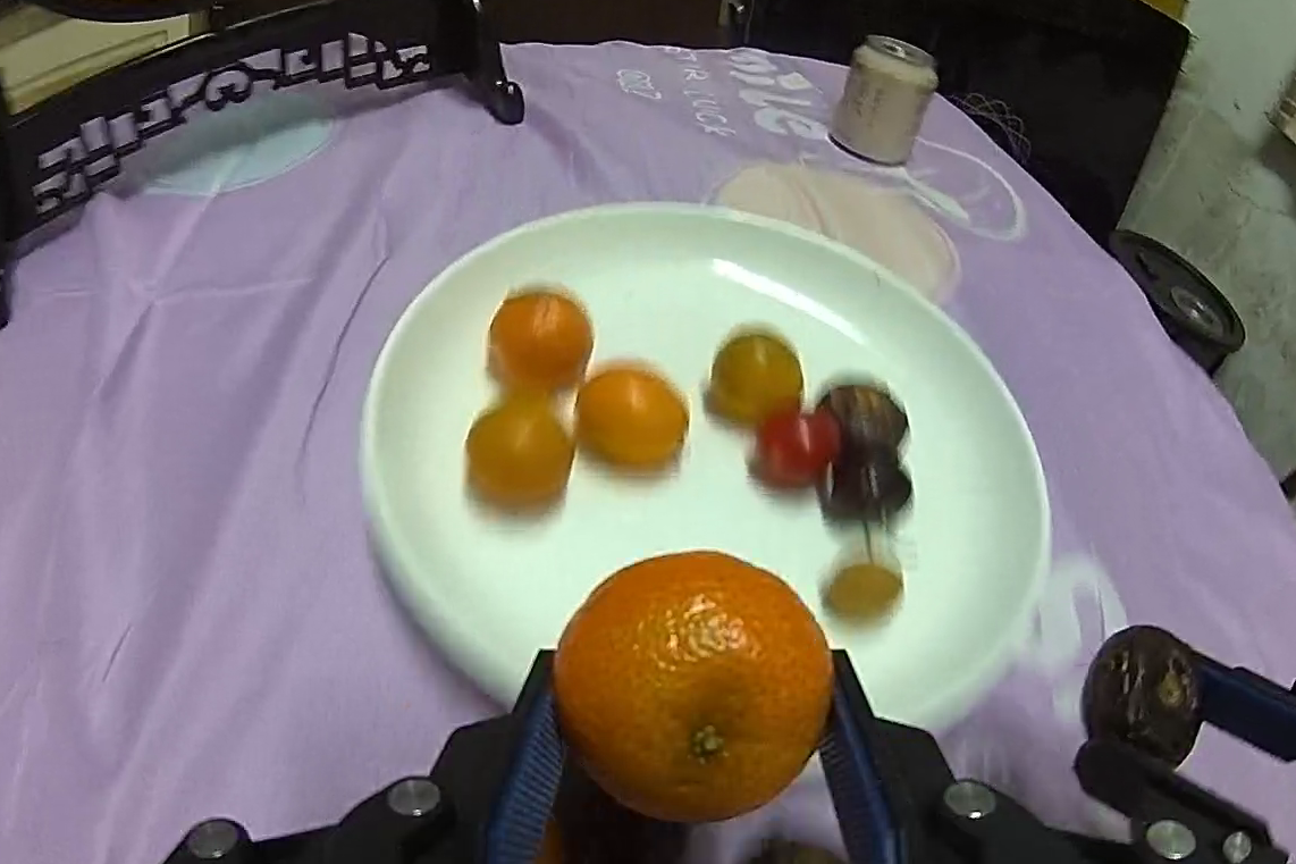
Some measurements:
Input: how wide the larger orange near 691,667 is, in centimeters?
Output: I'd estimate 4.3 cm.
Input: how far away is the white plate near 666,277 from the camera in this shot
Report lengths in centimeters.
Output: Around 31.7 cm.
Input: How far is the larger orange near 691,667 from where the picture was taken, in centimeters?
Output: Roughly 9.7 cm from the viewpoint.
